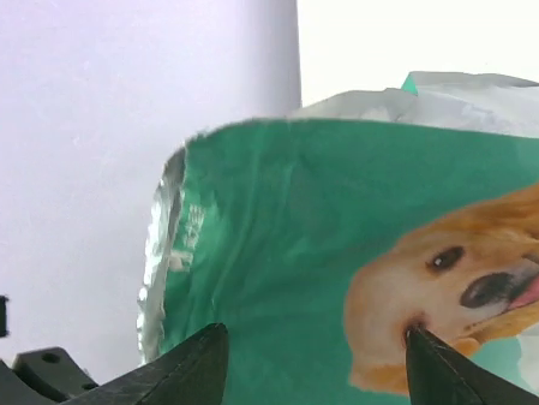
Q1. How far forward along the tool axis does the bag at (423, 185) sit relative to the gripper's fingertips? Tell me briefly.
A1. Estimated 38 mm.

Q2. The gripper needs to line up with the bag at (423, 185); what side-to-side move does that take? Tell me briefly.
A2. Roughly 34 mm right for the bag at (423, 185).

